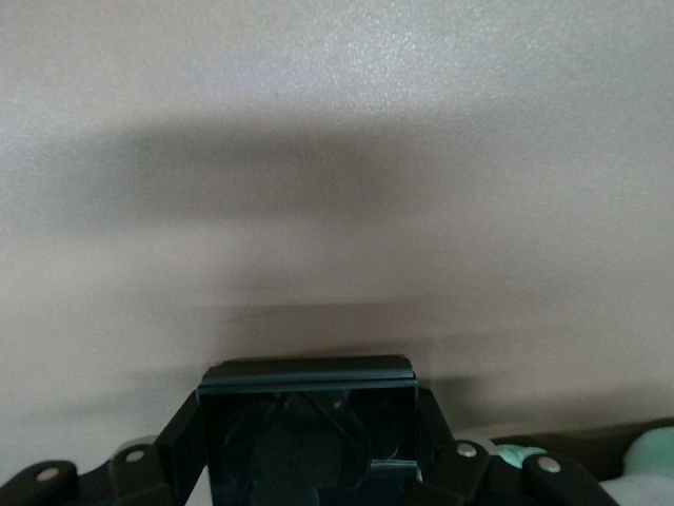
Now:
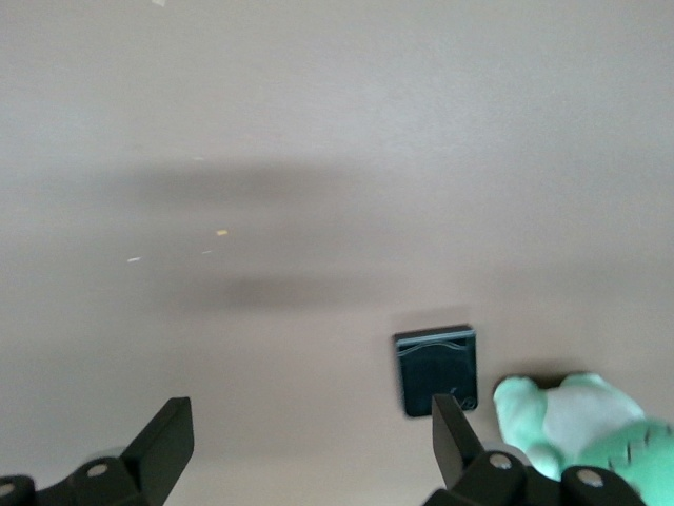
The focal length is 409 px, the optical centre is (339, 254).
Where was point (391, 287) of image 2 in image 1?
[116, 256]
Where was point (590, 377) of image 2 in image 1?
out of view
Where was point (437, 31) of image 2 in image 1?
out of view
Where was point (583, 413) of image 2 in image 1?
out of view
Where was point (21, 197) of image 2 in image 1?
out of view
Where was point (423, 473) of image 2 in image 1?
out of view
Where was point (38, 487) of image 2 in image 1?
on the gripper
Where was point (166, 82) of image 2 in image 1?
out of view
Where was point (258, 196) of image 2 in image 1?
out of view
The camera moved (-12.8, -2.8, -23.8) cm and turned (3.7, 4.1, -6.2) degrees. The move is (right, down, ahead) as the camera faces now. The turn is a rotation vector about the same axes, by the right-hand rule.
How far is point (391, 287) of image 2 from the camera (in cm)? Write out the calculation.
In image 1: (116, 256)
Lens distortion: small
Corrected for the turn = (116, 256) rotated by (-3.7, -4.1, 6.2) degrees = (76, 256)
Disparity in x = 76 − 391 = -315 px
Pixels from centre = 76 − 339 = -263 px
Depth = (focal length × move right − pixels from centre × move ahead) ÷ disparity = (409 × (-12.8) − (-263) × (-23.8)) ÷ (-315) = (-5235.2 − 6259.4) ÷ (-315) = -11494.6 ÷ (-315) = 36.5 cm
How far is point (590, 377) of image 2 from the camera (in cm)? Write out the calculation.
In image 1: out of view, so can't triangulate
Estimated depth ≈ 37.6 cm
